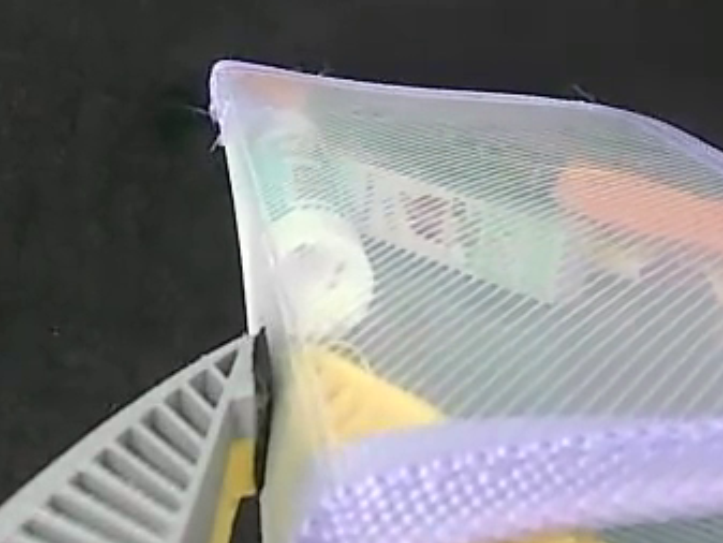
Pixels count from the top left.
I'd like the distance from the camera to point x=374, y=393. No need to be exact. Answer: About 111 millimetres.
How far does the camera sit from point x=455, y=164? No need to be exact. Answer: 230 millimetres.
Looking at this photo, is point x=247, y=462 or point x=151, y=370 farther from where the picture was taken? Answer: Point x=151, y=370, by depth.
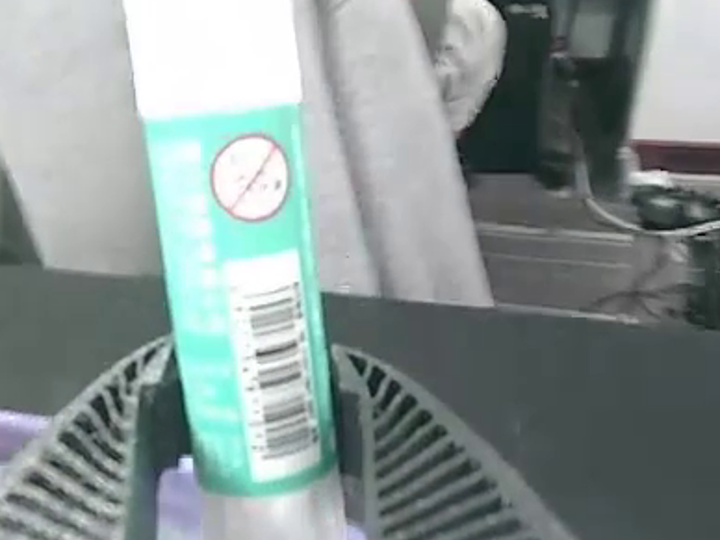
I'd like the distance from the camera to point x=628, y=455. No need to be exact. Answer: About 371 millimetres.
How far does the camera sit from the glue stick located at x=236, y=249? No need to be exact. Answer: 112 millimetres.
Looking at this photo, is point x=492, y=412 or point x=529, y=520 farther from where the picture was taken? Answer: Point x=492, y=412, by depth.
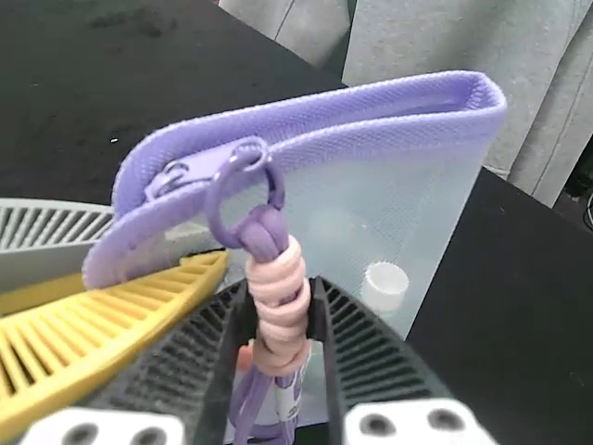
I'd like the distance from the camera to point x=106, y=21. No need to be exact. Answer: About 464 millimetres.
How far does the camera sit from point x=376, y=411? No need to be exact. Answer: 78 millimetres.
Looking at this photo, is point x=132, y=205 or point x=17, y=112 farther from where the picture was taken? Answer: Point x=17, y=112, by depth.
